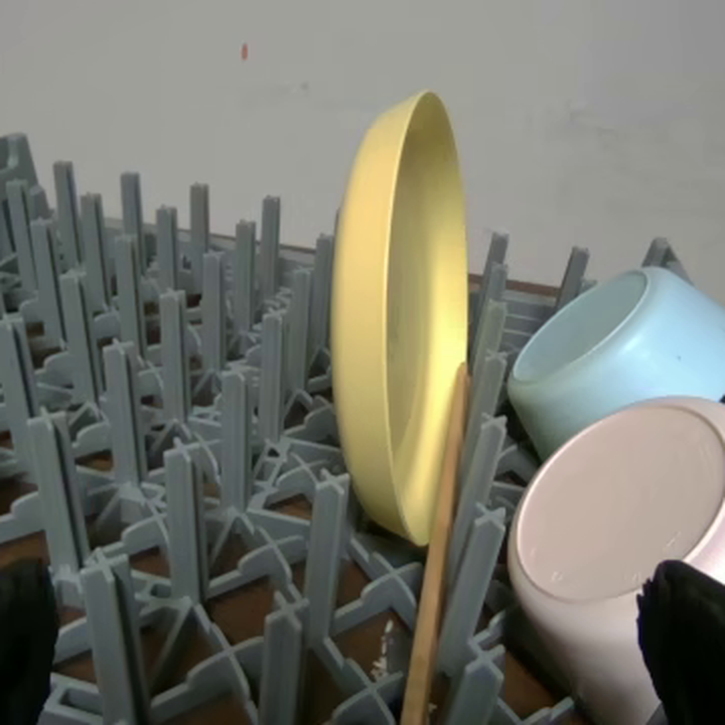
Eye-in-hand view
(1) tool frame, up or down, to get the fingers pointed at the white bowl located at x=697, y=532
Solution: down
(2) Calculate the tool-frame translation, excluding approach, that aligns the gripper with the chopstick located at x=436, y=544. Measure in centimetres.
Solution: right: 3.4 cm, down: 10.4 cm
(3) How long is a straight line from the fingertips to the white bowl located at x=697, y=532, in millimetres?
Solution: 141 mm
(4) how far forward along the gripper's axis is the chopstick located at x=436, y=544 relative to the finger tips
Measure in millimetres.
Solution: 128 mm
